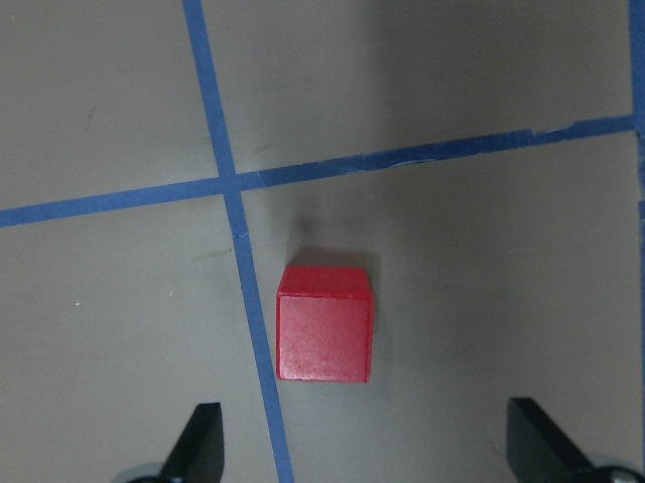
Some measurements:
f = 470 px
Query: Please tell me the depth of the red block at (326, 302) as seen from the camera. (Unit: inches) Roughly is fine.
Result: 9 inches
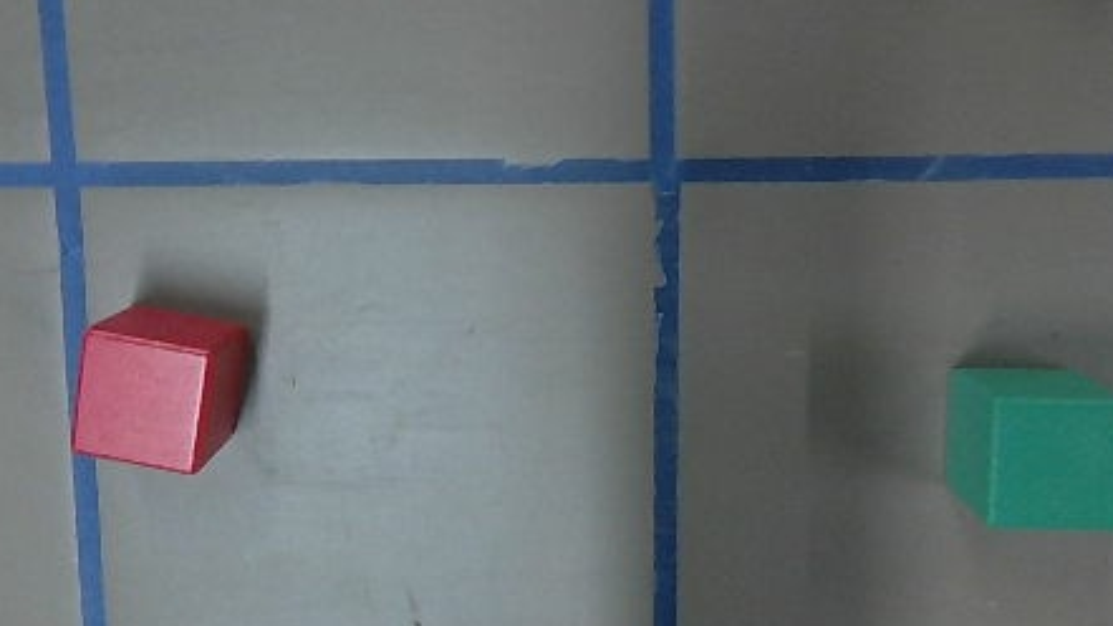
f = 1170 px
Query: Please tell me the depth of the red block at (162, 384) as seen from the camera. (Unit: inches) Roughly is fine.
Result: 17 inches
